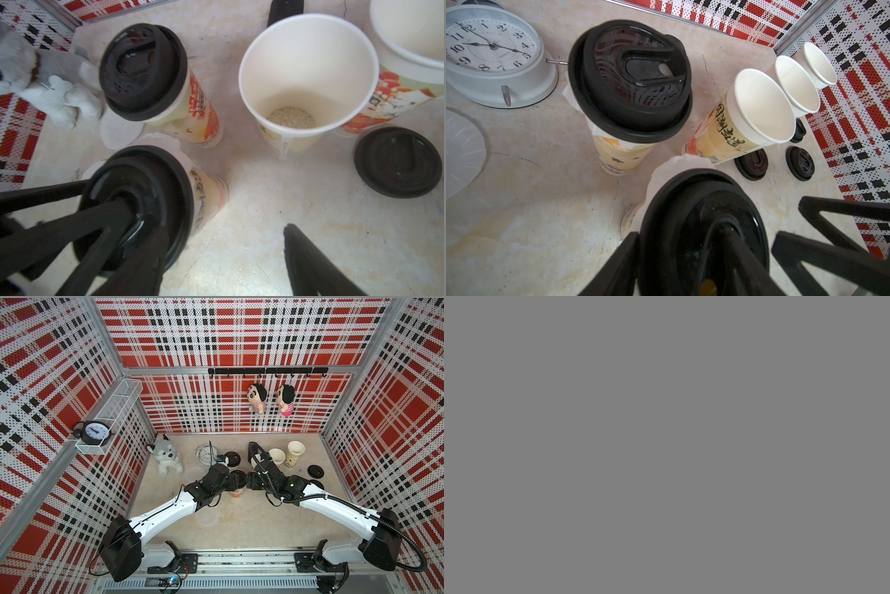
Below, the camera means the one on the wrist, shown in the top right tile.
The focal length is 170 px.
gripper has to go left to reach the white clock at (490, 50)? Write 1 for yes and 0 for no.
1

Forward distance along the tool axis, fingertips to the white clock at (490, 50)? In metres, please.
0.170 m.

